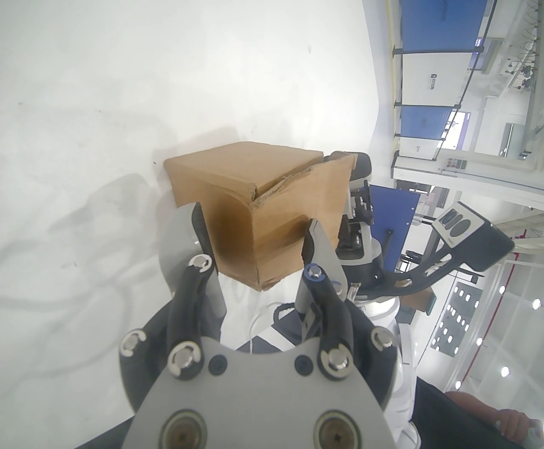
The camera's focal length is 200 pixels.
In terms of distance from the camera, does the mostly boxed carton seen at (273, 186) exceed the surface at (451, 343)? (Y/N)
N

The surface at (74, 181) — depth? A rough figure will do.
0.1 metres

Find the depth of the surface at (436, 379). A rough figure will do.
5.1 metres

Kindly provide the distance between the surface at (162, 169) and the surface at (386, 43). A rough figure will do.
4.0 metres

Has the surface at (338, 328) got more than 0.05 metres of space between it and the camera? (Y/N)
Y

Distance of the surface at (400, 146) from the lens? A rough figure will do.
5.4 metres

